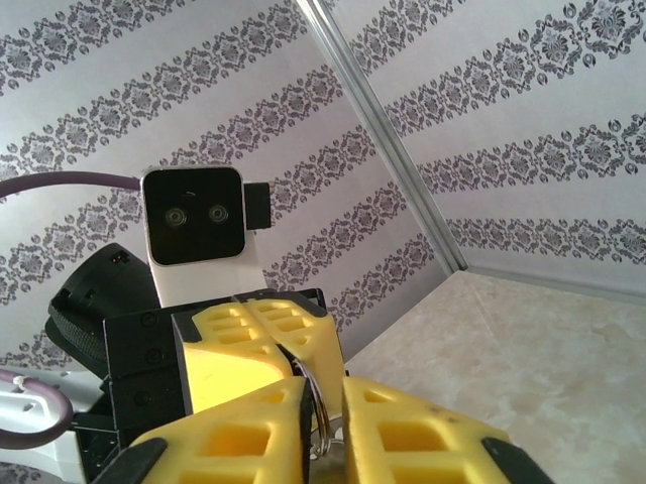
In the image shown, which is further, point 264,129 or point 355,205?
point 355,205

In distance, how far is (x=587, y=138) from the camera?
1.564ft

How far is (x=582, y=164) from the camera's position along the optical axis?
0.502m

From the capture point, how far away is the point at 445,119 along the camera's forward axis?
66.4 centimetres

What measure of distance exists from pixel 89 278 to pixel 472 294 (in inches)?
26.28

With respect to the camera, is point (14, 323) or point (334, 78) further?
point (334, 78)

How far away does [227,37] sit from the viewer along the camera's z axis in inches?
28.14

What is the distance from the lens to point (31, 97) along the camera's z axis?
0.625 metres

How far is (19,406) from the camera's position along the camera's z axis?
0.867ft

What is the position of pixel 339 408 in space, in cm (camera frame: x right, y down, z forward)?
(0.5, 4.6, 11.2)

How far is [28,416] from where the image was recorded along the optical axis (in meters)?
0.258

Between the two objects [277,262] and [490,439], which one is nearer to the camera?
[490,439]

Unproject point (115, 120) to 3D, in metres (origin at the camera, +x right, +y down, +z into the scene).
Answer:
(-0.352, -0.213, 0.667)

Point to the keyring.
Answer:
(323, 416)

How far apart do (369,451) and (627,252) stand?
61.1 cm

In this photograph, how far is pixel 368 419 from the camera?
70 mm

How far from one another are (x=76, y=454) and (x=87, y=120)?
0.579 meters

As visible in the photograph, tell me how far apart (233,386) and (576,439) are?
44.3 cm
